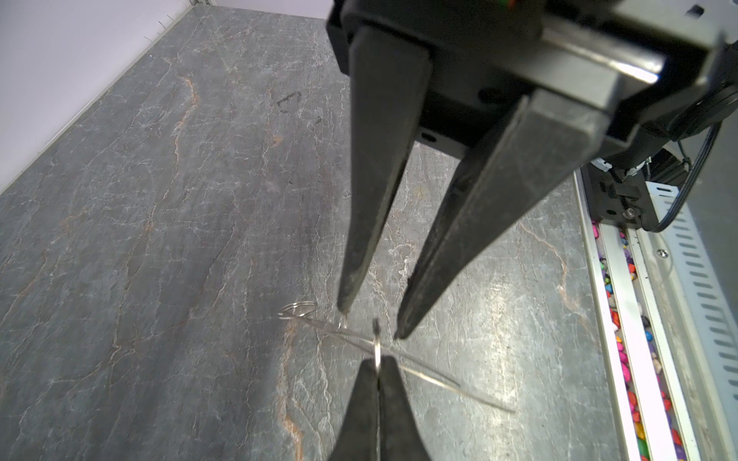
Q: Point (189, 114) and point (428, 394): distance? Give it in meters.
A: around 0.466 meters
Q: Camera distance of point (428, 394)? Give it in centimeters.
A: around 22.8 centimeters
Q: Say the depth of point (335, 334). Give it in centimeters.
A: around 25.0 centimeters
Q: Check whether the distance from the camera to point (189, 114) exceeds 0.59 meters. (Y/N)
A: N
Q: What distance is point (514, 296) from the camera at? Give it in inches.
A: around 10.5 inches
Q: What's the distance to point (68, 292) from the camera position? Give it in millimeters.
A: around 267 millimeters
